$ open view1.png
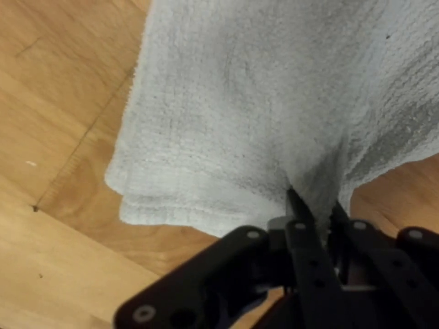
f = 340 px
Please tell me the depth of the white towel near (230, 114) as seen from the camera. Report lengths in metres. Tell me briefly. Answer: Approximately 0.170 m.
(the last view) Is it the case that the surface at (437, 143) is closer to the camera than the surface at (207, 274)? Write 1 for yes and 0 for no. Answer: 0
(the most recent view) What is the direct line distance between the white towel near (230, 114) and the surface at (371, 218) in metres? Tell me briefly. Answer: approx 0.133 m
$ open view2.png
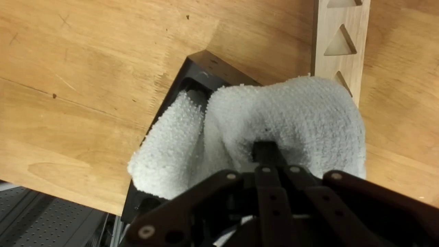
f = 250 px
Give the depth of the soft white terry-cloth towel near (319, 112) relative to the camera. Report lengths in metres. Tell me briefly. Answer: About 0.153 m.
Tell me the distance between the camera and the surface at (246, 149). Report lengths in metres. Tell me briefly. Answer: Approximately 0.162 m.
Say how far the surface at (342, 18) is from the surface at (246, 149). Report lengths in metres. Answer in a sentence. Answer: The distance is about 0.196 m.
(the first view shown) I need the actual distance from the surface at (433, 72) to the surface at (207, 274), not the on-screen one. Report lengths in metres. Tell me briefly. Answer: About 0.137 m apart.
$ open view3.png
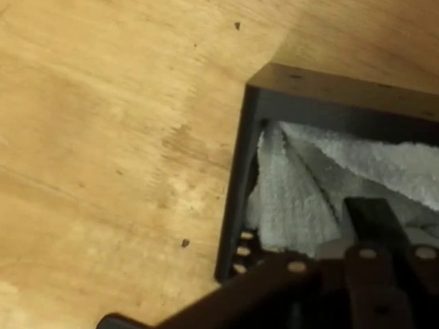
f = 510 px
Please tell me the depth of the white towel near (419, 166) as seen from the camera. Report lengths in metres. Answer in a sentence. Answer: The depth is 0.161 m.
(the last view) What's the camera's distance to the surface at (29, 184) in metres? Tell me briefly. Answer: About 0.345 m.
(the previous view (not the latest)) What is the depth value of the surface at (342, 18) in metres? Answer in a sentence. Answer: It's roughly 0.263 m from the lens.
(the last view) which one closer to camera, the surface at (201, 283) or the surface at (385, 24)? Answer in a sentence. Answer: The surface at (385, 24) is the nearer one.
